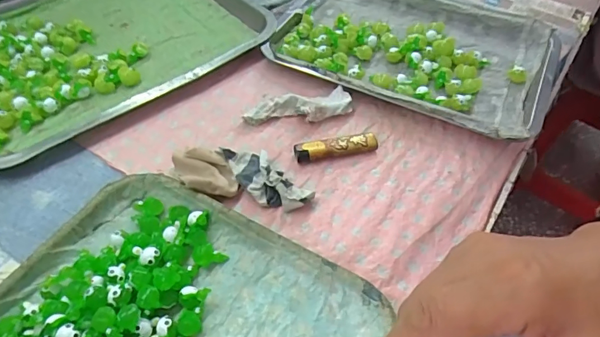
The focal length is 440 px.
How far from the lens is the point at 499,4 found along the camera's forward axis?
58.3 centimetres

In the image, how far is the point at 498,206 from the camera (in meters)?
0.408

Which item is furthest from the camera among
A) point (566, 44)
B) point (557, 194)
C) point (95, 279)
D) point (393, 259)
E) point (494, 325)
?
point (557, 194)

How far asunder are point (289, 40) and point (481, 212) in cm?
27.8

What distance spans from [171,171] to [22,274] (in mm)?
143

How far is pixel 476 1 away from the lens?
0.583 metres

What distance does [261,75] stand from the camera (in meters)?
0.497

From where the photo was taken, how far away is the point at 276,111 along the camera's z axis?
1.498 feet

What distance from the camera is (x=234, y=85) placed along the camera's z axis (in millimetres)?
483

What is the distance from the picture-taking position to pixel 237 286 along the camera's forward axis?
1.118ft

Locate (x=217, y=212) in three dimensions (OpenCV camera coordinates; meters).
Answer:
(-0.068, 0.036, 0.365)

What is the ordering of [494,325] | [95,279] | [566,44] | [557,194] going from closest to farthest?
1. [494,325]
2. [95,279]
3. [566,44]
4. [557,194]

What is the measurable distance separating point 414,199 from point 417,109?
0.098 metres

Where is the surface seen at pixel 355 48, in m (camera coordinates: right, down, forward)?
(0.064, -0.138, 0.511)

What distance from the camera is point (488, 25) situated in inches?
21.23

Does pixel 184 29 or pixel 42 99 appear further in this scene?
pixel 184 29

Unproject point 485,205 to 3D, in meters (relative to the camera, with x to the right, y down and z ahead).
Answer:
(0.170, 0.034, 0.406)

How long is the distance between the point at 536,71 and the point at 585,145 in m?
1.069

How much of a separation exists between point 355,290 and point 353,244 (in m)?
0.051

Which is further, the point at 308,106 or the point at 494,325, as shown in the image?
the point at 308,106

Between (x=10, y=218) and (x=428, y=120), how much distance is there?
1.300 feet

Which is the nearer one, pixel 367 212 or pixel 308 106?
pixel 367 212

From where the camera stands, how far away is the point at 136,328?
0.997 feet
